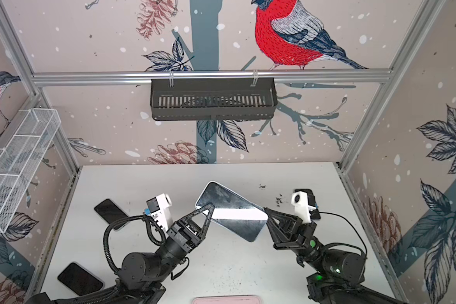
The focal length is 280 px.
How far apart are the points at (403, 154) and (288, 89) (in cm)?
43.9
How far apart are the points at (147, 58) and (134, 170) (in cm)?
49.3
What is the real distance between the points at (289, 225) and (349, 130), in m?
0.75
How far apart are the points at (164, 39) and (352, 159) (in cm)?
91.5
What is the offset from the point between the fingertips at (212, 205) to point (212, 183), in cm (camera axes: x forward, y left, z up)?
-0.1, 0.0, 4.8
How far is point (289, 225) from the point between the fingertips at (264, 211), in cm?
6.4
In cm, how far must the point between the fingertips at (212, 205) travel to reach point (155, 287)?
21.6
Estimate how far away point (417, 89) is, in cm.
97.4
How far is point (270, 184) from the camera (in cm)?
119.2
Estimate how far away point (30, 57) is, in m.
0.93
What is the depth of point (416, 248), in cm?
86.9
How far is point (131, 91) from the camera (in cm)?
103.8
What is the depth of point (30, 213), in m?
0.98
